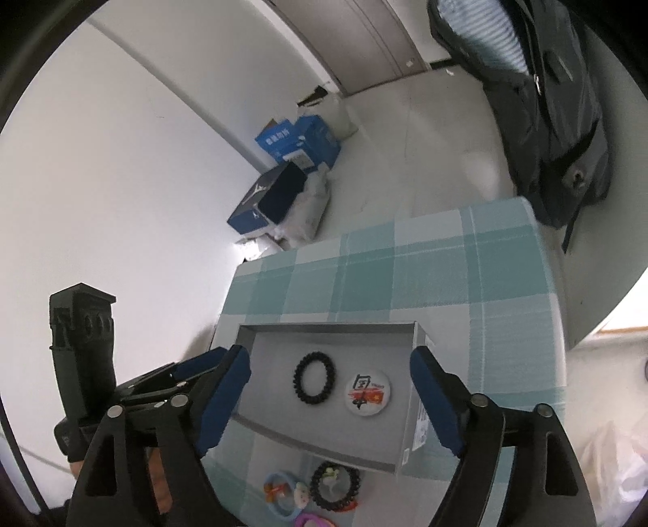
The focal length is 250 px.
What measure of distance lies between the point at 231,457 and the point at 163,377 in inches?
6.19

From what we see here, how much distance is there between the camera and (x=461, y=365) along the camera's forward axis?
0.559ft

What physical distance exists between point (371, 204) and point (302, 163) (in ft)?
1.860

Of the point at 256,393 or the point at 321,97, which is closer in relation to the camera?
the point at 256,393

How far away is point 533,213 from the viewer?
0.184 metres

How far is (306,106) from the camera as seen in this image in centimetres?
117.8

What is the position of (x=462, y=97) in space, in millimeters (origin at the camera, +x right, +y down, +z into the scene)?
(782, -1093, 1025)

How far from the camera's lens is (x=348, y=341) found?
0.239 metres

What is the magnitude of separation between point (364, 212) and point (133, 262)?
3.165 ft

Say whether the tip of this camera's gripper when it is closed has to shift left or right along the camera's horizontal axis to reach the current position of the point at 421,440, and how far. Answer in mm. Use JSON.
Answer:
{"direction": "right", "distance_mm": 66}

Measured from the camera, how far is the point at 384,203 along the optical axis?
94.7 centimetres

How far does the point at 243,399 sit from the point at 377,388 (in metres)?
0.180

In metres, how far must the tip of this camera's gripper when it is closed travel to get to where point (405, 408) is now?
0.101

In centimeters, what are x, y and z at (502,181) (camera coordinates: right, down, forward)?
(60.7, -35.3, 67.7)

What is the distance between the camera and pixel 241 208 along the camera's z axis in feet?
3.465

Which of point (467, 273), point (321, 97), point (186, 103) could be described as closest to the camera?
point (467, 273)

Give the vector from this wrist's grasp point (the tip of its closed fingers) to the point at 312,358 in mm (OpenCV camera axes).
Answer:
(-19, 42, 117)

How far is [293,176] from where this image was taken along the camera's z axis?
106.7cm

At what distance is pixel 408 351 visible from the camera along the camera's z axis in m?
0.201

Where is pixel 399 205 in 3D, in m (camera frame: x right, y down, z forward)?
(0.261, -0.288, 0.897)

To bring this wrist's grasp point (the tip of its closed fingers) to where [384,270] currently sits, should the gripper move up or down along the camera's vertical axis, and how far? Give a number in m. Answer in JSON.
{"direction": "up", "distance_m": 0.048}

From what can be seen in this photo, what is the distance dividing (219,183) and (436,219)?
1123mm

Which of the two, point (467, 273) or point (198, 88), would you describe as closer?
point (467, 273)

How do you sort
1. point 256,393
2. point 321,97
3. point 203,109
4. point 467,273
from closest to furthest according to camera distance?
point 467,273 < point 256,393 < point 203,109 < point 321,97

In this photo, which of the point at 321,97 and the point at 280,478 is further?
the point at 321,97

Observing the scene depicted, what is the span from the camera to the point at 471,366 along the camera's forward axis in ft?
0.542

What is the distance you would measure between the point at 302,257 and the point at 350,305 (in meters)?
0.116
